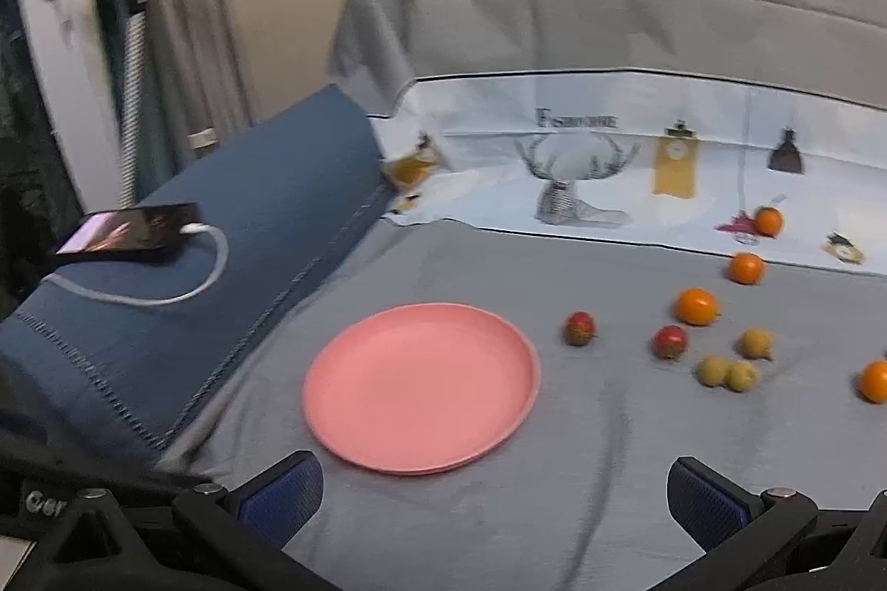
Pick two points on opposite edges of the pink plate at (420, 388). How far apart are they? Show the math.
Actual size ≈ 19.9 cm
Edges: (303, 389), (537, 389)
Apparent size = 537 - 303 = 234 px
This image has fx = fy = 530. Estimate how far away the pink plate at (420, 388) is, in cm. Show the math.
Depth = focal length × actual size / apparent size = 530 × 19.9 / 234 = 45.1 cm
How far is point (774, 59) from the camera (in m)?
0.59
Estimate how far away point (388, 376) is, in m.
0.47
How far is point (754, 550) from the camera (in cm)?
6.9
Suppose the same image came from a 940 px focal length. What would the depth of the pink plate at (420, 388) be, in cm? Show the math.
Depth = focal length × actual size / apparent size = 940 × 19.9 / 234 = 79.9 cm
